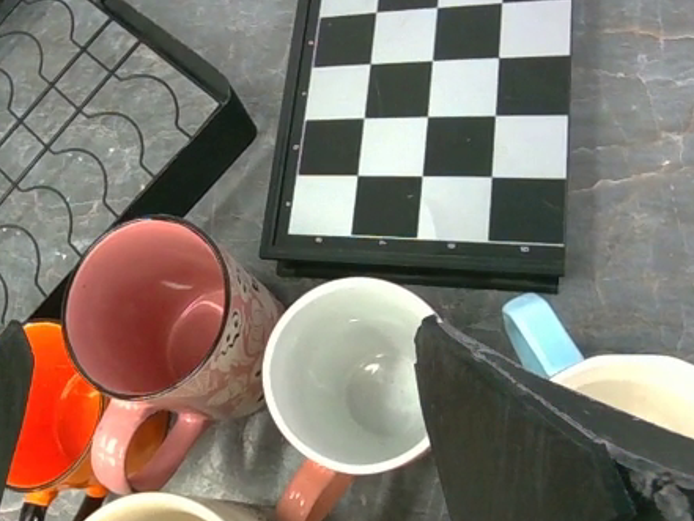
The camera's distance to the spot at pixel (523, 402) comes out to 10.2 cm.
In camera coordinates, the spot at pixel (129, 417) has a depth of 29.4 cm.
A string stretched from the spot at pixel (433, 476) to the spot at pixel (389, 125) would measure 19.2 cm.
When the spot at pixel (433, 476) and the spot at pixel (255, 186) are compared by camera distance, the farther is the spot at pixel (255, 186).
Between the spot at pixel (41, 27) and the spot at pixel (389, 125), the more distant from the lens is the spot at pixel (41, 27).
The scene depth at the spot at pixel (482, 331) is 38.8 cm.
